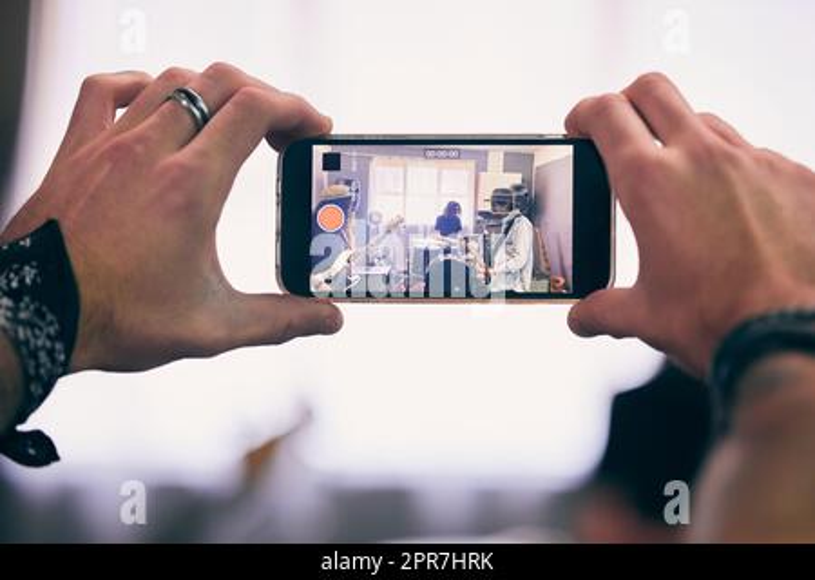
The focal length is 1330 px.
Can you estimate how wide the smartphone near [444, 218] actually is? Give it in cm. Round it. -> 7 cm.
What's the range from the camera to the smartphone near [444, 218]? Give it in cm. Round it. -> 55 cm.
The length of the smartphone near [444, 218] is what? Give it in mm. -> 138 mm.
